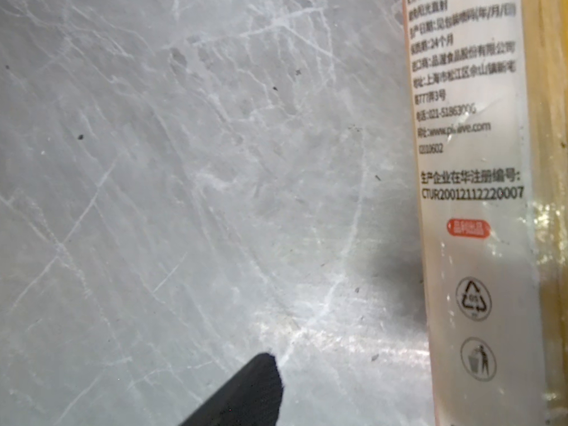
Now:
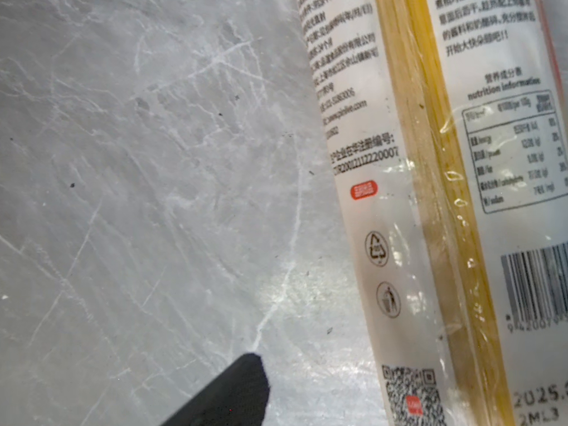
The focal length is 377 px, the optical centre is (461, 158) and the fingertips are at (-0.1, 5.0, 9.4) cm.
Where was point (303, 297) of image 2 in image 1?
[348, 316]
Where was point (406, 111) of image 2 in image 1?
[540, 147]
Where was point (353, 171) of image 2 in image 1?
[457, 202]
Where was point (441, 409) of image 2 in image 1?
out of view
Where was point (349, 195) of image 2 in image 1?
[445, 228]
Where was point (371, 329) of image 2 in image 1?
[440, 379]
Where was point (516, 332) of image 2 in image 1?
out of view
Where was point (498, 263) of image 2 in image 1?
out of view
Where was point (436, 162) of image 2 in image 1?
out of view
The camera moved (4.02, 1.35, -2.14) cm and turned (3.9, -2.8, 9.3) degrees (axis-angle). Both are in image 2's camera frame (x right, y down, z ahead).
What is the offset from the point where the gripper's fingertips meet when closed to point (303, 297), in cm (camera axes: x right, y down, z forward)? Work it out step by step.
Match in image 1: (348, 316)
Lens distortion: small
Without the rotation = (348, 316) rotated by (-3.9, 2.8, -9.3) degrees = (394, 360)
Parallax in x = 394 − 303 = 91 px
Pixels from centre = 394 − 461 = -67 px
Depth = (focal length × move right − pixels from centre × move ahead) / parallax = (377 × 4.02 − (-67) × (-2.14)) / 91 = (1515.54 − 143.38) / 91 = 1372.16 / 91 = 15.1 cm
Right of the camera ≈ -6.4 cm
Down from the camera ≈ 5.3 cm
Offset = (right, down, depth) − fingertips = (-6.4, 5.3, 15.1) − (-0.1, 5.0, 9.4) = (-6.3, 0.3, 5.7) cm
Is that point where the fingertips would close? no
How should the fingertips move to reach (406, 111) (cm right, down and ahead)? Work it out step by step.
Match in image 1: (540, 147)
Lens distortion: small
Without the rotation = (540, 147) rotated by (-3.9, 2.8, -9.3) degrees = (559, 158)
Parallax in x = 559 − 406 = 153 px
Pixels from centre = 559 − 461 = 98 px
Depth = (focal length × move right − pixels from centre × move ahead) / parallax = (377 × 4.02 − 98 × (-2.14)) / 153 = (1515.54 − (-209.72)) / 153 = 1725.26 / 153 = 11.3 cm
Right of the camera = (x − centre x) × depth / focal length = (406 − 461) × 11.3 / 377 = -1.6 cm
Down from the camera = (y − centre y) × depth / focal length = (111 − 158) × 11.3 / 377 = -1.4 cm
Offset = (right, down, depth) − fingertips = (-1.6, -1.4, 11.3) − (-0.1, 5.0, 9.4) = (-1.5, -6.4, 1.9) cm
Is that point where the fingertips would close? no
